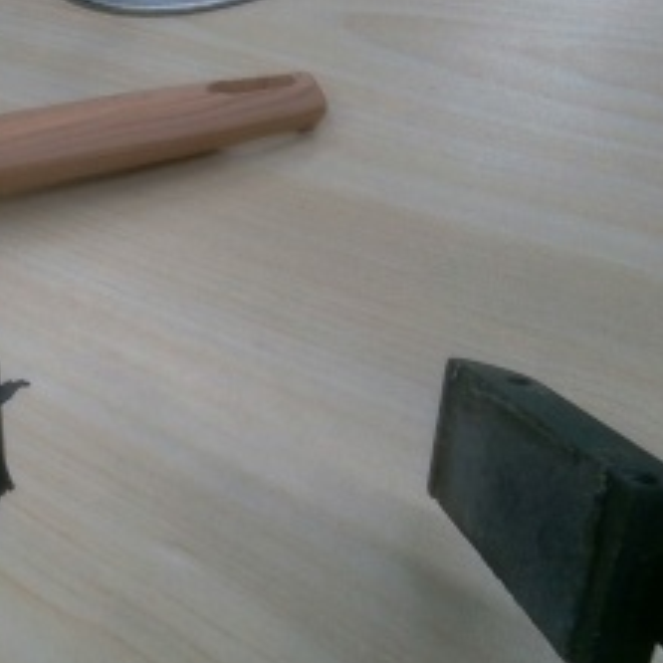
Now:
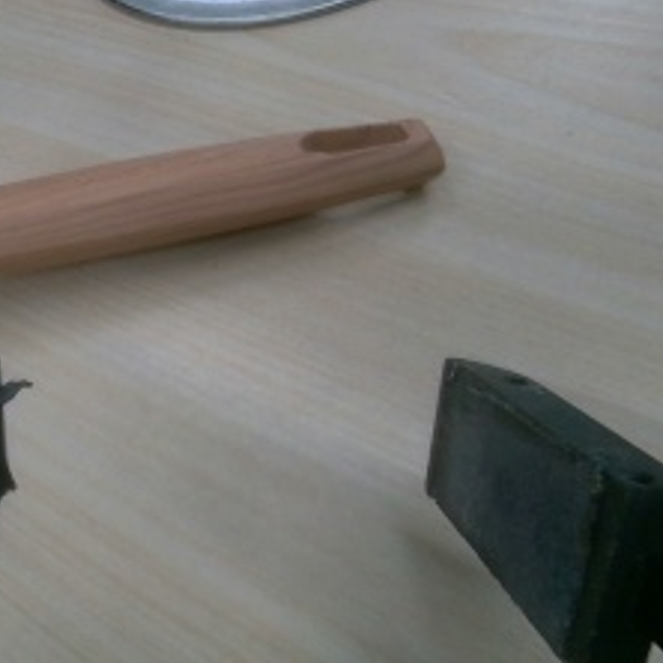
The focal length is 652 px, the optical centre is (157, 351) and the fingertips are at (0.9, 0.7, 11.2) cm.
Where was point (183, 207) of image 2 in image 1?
[110, 138]
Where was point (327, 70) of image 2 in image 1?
[240, 42]
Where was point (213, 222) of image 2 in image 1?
[136, 153]
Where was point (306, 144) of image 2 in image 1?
[212, 89]
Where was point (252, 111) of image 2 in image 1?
[177, 77]
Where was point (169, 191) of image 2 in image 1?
[98, 125]
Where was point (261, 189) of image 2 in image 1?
[174, 123]
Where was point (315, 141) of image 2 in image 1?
[220, 87]
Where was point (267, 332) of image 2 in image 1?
[183, 245]
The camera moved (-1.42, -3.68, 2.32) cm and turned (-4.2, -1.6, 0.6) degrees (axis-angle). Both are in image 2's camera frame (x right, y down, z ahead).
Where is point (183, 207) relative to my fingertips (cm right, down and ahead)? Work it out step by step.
In image 1: (110, 138)
Lens distortion: small
Without the rotation = (110, 138) rotated by (4.2, 1.6, -0.6) degrees = (125, 85)
Disparity in y = 85 - 207 = -122 px
Pixels from centre = 85 - 351 = -266 px
Depth = (focal length × move down - pixels from centre × move ahead) / disparity = (652 × (-3.68) - (-266) × 2.32) / (-122) = (-2399.36 - (-617.12)) / (-122) = -1782.24 / (-122) = 14.6 cm
Right of the camera = (x - centre x) × depth / focal length = (183 - 157) × 14.6 / 652 = 0.6 cm
Down from the camera = (y - centre y) × depth / focal length = (207 - 351) × 14.6 / 652 = -3.2 cm
Offset = (right, down, depth) - fingertips = (0.6, -3.2, 14.6) - (0.9, 0.7, 11.2) = (-0.3, -3.9, 3.4) cm
Between the fingers? no
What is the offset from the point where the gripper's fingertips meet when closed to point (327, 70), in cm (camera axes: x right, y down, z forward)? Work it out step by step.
In image 1: (240, 42)
Lens distortion: small
Without the rotation = (240, 42) rotated by (4.2, 1.6, -0.6) degrees = (259, -21)
Disparity in y = -21 - 70 = -91 px
Pixels from centre = -21 - 351 = -372 px
Depth = (focal length × move down - pixels from centre × move ahead) / disparity = (652 × (-3.68) - (-372) × 2.32) / (-91) = (-2399.36 - (-863.04)) / (-91) = -1536.32 / (-91) = 16.9 cm
Right of the camera = (x - centre x) × depth / focal length = (327 - 157) × 16.9 / 652 = 4.4 cm
Down from the camera = (y - centre y) × depth / focal length = (70 - 351) × 16.9 / 652 = -7.3 cm
Offset = (right, down, depth) - fingertips = (4.4, -7.3, 16.9) - (0.9, 0.7, 11.2) = (3.5, -8.0, 5.7) cm
Between the fingers? no
